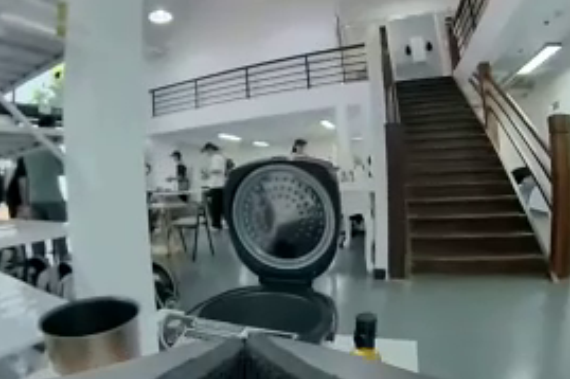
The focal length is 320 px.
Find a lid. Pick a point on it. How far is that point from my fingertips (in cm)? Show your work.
Where the fingertips would meet: pixel (227, 331), depth: about 10.7 cm
Lid: pixel (285, 219), depth: about 67.9 cm
Ahead = object depth - fingertip depth = 67.9 - 10.7 = 57.2 cm
Right of the fingertips: about 8.7 cm
Down from the fingertips: about 2.7 cm
Straight-line distance = sqrt(ahead^2 + right^2 + down^2) = sqrt(57.2^2 + 8.7^2 + 2.7^2) = 57.9 cm
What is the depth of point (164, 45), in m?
7.123
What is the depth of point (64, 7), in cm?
118.5
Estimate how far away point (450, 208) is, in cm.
284.2
